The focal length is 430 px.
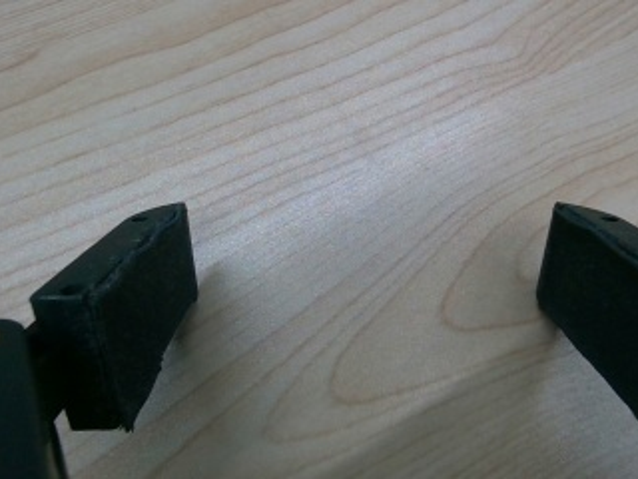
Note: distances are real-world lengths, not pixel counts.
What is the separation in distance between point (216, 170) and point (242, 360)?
0.164 feet

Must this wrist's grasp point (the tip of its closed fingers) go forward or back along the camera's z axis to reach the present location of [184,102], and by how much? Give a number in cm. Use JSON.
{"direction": "forward", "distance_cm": 1.8}

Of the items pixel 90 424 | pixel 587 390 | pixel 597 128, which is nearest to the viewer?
pixel 90 424

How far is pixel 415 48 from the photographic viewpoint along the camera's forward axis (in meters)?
0.132

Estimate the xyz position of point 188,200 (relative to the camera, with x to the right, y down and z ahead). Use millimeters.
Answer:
(-33, -10, 112)

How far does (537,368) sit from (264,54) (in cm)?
11.3

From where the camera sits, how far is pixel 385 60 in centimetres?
13.0

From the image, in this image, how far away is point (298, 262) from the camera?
4.11 inches

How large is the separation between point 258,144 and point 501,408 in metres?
0.087

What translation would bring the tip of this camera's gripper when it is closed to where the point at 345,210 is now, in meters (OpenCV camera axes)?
(-0.003, -0.003, 0.002)

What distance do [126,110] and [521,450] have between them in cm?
13.0

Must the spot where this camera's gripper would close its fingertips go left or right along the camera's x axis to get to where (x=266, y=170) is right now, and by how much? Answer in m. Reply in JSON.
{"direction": "left", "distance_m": 0.024}

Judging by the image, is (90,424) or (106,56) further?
(106,56)

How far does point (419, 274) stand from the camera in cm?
10.2

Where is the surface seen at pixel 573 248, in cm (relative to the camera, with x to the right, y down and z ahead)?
(4.8, 0.2, 7.9)

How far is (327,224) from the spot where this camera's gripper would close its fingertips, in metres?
0.008

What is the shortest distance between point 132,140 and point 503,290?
0.104 meters

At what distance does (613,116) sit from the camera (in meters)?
0.120

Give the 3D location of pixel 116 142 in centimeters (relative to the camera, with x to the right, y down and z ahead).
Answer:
(-5.5, -2.6, 12.0)

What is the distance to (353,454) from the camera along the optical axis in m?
0.087

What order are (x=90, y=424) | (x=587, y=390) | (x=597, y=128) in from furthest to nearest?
(x=597, y=128)
(x=587, y=390)
(x=90, y=424)

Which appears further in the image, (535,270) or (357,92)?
(357,92)

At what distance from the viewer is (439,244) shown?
10.5cm

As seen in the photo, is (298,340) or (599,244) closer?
(599,244)

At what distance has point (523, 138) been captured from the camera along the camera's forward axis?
11.7cm

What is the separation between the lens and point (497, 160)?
11.5cm

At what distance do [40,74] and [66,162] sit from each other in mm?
34
